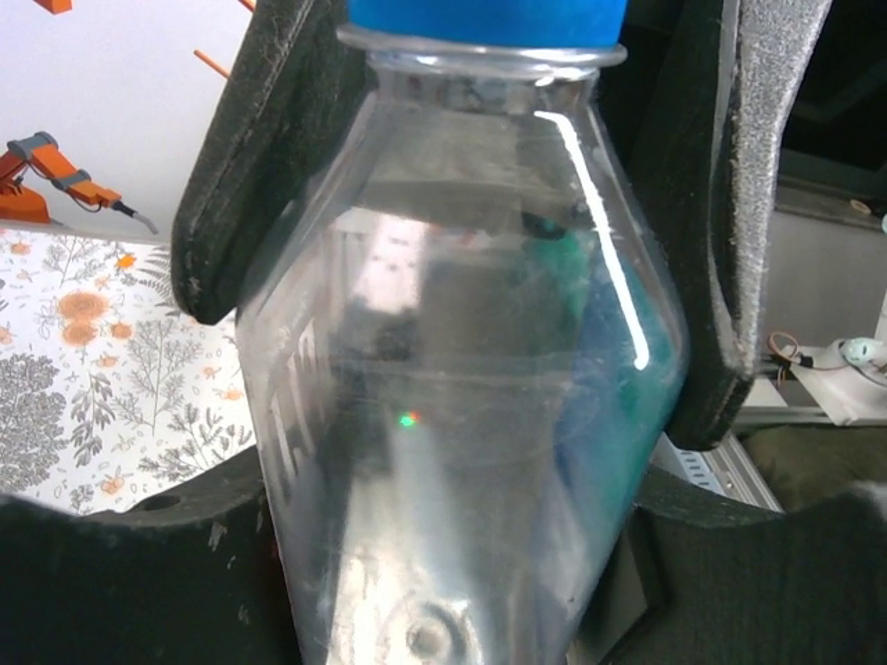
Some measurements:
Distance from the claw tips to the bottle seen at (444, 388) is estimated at 9.6 centimetres.
